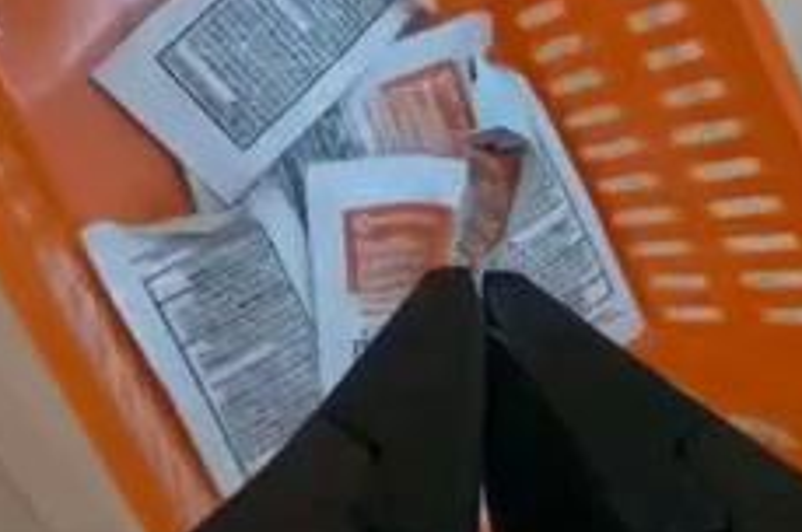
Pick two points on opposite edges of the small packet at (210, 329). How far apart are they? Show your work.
Physical span ≈ 2.9 cm
Opposite edges: (151, 364), (307, 275)
Span in pixels = √((307 - 151)² + (364 - 275)²) = 180 px
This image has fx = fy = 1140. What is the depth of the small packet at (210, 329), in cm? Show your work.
Depth = focal length × physical span / span in pixels = 1140 × 2.9 / 180 = 18.4 cm
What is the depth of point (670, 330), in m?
0.206
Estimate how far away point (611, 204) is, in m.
0.207
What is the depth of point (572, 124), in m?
0.206
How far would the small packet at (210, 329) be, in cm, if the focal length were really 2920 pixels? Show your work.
Depth = focal length × physical span / span in pixels = 2920 × 2.9 / 180 = 47.0 cm
